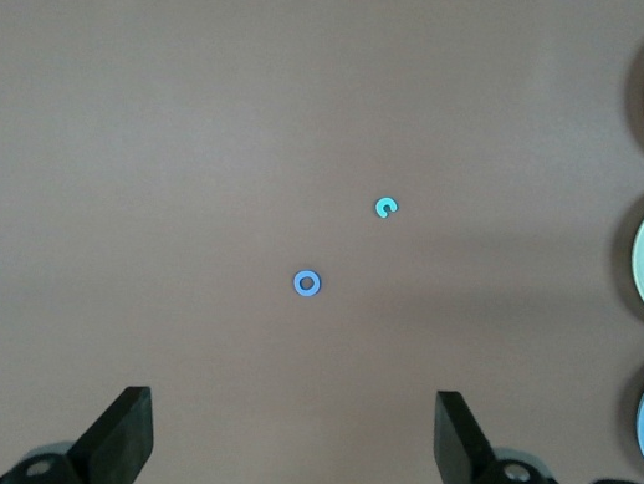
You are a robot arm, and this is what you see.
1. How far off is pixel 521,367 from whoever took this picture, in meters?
About 0.622 m.
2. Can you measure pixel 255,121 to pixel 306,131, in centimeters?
About 6.4 cm.
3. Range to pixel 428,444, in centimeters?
About 63.7 cm.
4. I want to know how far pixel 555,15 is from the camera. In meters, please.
About 0.571 m.
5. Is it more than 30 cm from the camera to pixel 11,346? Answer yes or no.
Yes.
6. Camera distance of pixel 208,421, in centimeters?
About 64.2 cm.
